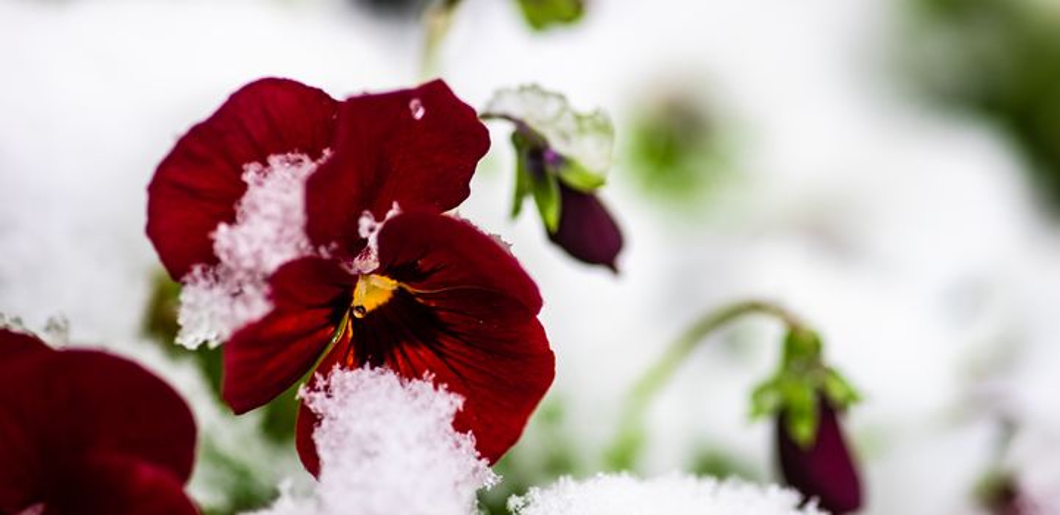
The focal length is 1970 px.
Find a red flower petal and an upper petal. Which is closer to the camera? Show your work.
Red flower petal: pixel (453, 328), depth ≈ 22.7 cm
Upper petal: pixel (224, 161), depth ≈ 20.3 cm
Compare the depths: 20.3 < 22.7
Closer to the camera: upper petal
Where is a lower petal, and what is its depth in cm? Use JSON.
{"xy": [285, 333], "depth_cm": 20.6}
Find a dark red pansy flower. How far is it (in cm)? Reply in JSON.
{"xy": [359, 250], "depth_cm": 21.7}
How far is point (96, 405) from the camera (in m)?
0.187
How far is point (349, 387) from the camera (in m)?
0.215
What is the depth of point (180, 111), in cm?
32.8
